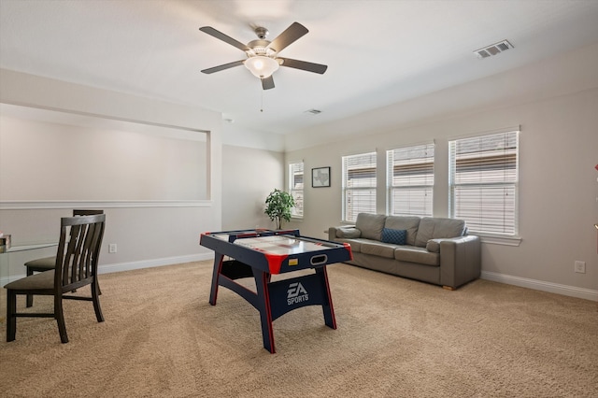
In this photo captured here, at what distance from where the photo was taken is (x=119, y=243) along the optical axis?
4.55m

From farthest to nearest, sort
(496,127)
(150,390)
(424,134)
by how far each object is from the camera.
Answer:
(424,134)
(496,127)
(150,390)

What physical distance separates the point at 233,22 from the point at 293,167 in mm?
4763

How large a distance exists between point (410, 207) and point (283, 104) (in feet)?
9.17

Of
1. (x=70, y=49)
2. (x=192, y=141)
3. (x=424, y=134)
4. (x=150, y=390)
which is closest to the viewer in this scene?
(x=150, y=390)

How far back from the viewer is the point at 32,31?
289 centimetres

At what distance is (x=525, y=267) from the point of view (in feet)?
12.3

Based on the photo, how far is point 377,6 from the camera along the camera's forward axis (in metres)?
2.53

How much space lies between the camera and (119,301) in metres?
3.24

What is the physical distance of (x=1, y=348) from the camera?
218 cm

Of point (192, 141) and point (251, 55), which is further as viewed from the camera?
point (192, 141)

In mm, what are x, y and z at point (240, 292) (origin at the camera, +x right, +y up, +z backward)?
(-510, -820, -2602)

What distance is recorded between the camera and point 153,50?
10.7 ft

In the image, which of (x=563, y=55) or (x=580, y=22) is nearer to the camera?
(x=580, y=22)

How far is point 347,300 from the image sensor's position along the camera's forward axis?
3.27 metres

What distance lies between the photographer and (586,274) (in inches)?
130

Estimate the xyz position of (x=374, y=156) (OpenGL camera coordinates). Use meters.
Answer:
(1.40, 0.79, -5.54)

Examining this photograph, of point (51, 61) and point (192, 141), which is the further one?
point (192, 141)

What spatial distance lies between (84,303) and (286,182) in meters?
5.06

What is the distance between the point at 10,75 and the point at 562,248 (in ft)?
23.1

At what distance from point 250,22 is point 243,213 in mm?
4631

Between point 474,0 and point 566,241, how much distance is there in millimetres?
2865

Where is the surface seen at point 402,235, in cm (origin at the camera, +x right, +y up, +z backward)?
(159, -57, -459)
